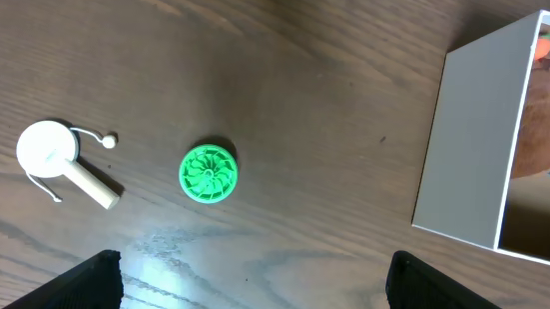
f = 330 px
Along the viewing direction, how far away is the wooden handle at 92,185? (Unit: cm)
It's roughly 28.4 centimeters from the lens.

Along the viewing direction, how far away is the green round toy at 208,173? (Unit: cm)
It's roughly 28.7 centimeters from the lens.

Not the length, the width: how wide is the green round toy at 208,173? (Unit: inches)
It's about 2.0 inches across.

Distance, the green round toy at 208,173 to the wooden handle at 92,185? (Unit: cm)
Roughly 10.2 centimeters.

